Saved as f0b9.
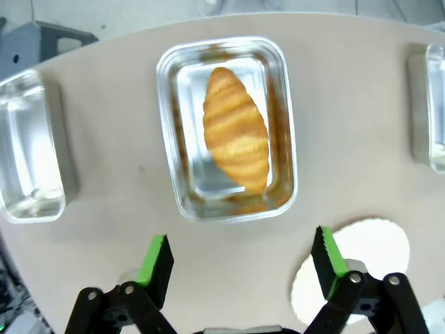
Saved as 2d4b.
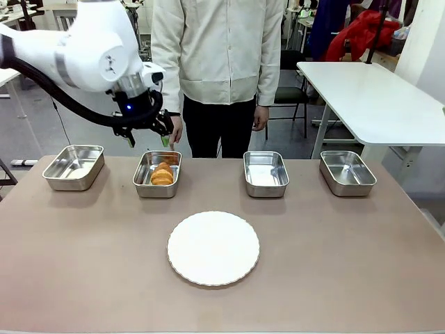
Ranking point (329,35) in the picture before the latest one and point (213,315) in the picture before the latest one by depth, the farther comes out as point (213,315) in the picture before the latest one.
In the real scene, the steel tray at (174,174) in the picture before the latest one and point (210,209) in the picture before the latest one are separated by six centimetres, point to point.
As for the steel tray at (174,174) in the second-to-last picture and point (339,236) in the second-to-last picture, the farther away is point (339,236) in the second-to-last picture.
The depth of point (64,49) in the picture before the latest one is ninety-seven centimetres.
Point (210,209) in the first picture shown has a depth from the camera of twenty-eight centimetres.
